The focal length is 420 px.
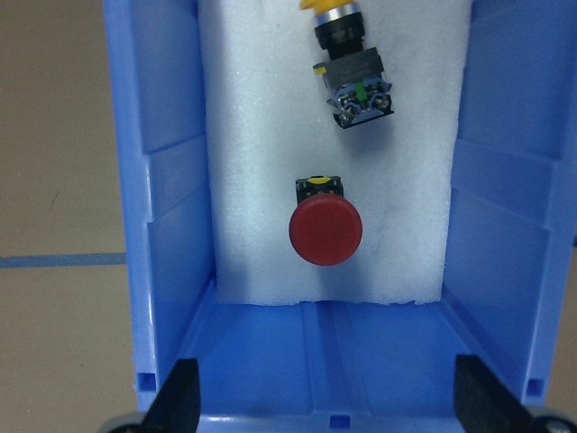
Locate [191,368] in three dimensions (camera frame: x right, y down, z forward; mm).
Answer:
(-33, 50, 138)

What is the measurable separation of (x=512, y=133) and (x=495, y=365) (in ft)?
0.41

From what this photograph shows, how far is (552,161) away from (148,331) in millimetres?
201

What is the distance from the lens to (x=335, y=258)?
0.22 m

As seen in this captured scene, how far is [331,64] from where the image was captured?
24.0 centimetres

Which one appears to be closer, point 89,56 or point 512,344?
point 512,344

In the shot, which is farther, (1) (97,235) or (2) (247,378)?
(1) (97,235)

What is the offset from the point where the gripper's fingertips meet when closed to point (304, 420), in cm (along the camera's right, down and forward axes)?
(-0.6, 4.3, 4.7)

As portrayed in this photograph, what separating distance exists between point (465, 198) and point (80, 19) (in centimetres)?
29.0

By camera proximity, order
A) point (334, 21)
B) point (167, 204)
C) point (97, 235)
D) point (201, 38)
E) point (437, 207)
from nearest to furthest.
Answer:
point (167, 204) < point (334, 21) < point (201, 38) < point (437, 207) < point (97, 235)

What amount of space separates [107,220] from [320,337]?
7.42 inches

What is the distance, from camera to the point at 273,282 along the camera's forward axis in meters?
0.31

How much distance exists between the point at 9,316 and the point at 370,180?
317mm

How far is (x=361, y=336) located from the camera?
0.28 meters

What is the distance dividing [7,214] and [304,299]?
0.792ft

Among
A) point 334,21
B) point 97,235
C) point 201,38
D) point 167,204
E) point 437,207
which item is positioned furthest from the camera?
point 97,235

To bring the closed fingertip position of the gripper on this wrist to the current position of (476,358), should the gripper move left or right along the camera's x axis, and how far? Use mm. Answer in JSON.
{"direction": "right", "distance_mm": 49}

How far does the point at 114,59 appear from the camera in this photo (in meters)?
0.17

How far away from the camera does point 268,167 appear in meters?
0.28

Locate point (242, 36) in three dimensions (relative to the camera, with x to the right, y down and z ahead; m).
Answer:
(-0.030, -0.115, 0.265)

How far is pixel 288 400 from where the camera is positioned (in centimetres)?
21.8

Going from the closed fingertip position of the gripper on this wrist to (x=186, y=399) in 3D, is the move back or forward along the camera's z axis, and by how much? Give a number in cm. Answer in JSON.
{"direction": "back", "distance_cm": 3.1}

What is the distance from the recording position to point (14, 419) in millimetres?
375

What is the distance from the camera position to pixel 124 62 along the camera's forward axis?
0.567 feet

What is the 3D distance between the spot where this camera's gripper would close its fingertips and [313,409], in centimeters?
6.3

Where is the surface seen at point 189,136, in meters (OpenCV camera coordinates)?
(-0.060, -0.048, 0.246)

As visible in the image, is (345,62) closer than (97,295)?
Yes
